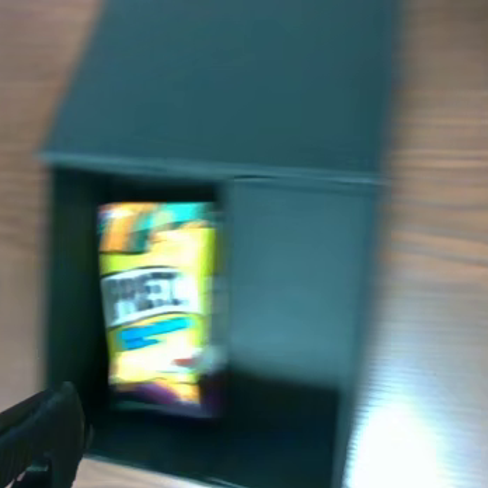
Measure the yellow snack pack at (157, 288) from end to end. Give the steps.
Real size ~ 13.9 cm
Opposite edges: (157, 204), (157, 405)
Size in pixels = 405 - 204 = 201 px
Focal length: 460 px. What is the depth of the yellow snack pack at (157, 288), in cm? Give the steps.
Depth = focal length * real size / size in pixels = 460 * 13.9 / 201 = 31.8 cm
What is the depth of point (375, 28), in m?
0.28
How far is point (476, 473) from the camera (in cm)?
31.0
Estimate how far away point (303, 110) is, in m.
0.25
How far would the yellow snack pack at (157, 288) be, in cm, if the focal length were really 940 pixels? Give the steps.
Depth = focal length * real size / size in pixels = 940 * 13.9 / 201 = 65.0 cm
